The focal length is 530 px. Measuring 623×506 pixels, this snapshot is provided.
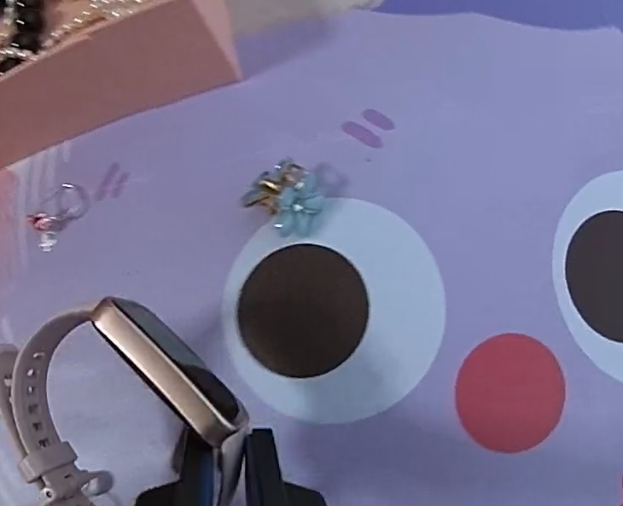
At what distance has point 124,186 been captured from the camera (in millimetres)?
181

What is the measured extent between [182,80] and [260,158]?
4.1cm

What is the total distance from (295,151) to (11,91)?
0.333 ft

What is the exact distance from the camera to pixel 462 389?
141mm

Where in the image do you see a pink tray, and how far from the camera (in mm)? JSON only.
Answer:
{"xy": [72, 105], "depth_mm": 173}

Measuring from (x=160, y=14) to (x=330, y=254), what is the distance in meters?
0.090

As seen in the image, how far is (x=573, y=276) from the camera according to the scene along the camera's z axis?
0.144 metres

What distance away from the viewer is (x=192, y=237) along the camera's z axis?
169mm

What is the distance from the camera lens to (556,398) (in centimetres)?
13.5

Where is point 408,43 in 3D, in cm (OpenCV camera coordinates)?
(3.7, -7.5, 17.6)

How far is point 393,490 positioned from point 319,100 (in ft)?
0.414

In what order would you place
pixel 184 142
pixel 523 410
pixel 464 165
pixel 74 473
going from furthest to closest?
pixel 184 142
pixel 464 165
pixel 523 410
pixel 74 473

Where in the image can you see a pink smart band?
(140, 369)

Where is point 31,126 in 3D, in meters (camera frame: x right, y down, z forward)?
(-0.105, -0.051, 0.177)

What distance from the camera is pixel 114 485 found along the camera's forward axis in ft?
0.489

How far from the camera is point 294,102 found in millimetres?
177

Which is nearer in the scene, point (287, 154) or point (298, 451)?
point (298, 451)

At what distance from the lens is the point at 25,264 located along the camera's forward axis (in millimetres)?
181

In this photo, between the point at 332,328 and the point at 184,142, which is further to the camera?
the point at 184,142
